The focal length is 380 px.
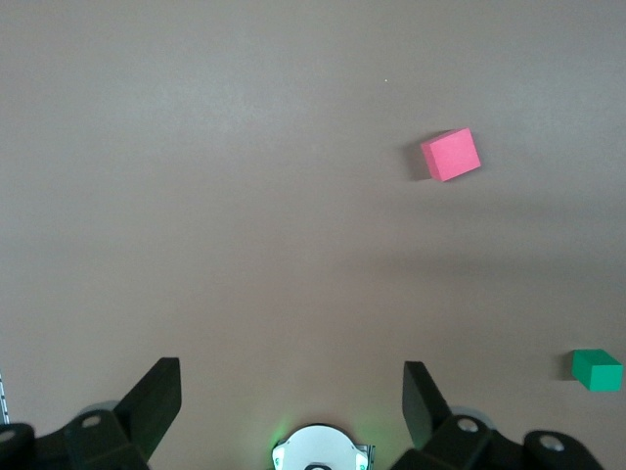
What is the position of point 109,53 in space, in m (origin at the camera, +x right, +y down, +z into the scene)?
(-0.328, -0.295, 0.596)

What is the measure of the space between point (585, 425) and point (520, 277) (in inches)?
13.03

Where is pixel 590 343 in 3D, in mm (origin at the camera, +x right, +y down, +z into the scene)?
(489, 185, 670)

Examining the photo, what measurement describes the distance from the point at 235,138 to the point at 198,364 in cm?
42.9

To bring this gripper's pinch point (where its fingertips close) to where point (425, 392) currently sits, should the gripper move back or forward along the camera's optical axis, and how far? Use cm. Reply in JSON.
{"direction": "back", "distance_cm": 4.0}

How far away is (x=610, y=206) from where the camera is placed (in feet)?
2.001

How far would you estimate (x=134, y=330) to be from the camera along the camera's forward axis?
713 millimetres

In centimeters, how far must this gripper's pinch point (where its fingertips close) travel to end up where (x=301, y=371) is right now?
58.2

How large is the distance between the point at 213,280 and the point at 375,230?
0.299 metres

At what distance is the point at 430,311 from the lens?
26.45 inches

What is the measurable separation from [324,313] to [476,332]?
0.276 meters

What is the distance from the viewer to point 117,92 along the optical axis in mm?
609

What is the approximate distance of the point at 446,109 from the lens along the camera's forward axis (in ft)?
1.932

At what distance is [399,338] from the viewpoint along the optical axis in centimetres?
68.8

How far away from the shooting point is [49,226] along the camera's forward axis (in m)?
0.672

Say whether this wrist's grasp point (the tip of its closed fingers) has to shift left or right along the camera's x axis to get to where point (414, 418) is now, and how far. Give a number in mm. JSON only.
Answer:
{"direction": "right", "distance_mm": 45}

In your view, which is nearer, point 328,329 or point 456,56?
point 456,56

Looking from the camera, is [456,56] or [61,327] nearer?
[456,56]

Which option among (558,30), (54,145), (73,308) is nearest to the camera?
(558,30)

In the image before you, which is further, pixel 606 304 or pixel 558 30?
pixel 606 304

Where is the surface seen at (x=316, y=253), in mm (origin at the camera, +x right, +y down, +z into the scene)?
(1, 24, 657)

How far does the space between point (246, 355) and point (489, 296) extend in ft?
1.485

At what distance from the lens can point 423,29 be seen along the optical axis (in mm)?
563

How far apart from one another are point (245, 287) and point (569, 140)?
583 millimetres

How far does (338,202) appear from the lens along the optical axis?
2.079ft

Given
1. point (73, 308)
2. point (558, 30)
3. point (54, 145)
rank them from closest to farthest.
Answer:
point (558, 30), point (54, 145), point (73, 308)

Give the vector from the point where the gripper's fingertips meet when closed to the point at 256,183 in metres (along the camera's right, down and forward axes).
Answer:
(-0.089, -0.155, 0.469)
